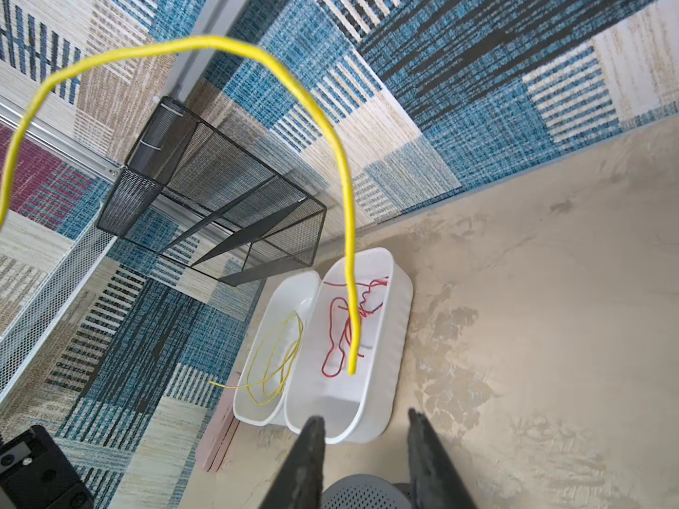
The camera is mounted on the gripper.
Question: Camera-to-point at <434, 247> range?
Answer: 49.0 centimeters

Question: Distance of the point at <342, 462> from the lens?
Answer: 43.5 centimeters

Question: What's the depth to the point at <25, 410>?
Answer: 65.7 centimeters

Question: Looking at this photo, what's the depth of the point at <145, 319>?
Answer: 79.8 centimeters

